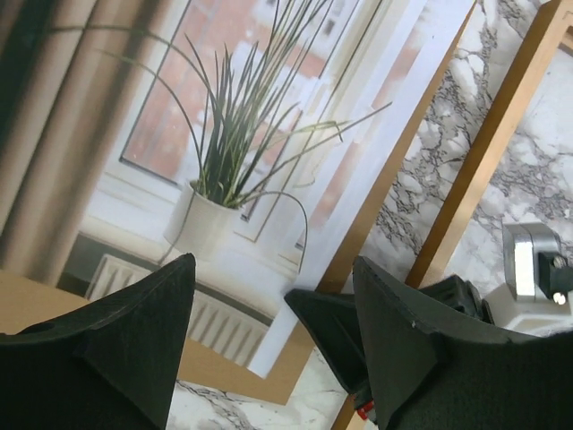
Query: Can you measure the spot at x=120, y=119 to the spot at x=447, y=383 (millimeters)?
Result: Approximately 248 mm
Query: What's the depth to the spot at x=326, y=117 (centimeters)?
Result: Approximately 25.9 cm
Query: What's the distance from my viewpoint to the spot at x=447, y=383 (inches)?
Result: Approximately 2.5 in
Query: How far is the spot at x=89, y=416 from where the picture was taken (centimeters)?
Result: Approximately 7.3 cm
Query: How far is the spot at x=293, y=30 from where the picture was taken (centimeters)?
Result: Approximately 24.2 cm
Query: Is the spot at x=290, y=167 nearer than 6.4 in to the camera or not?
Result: No
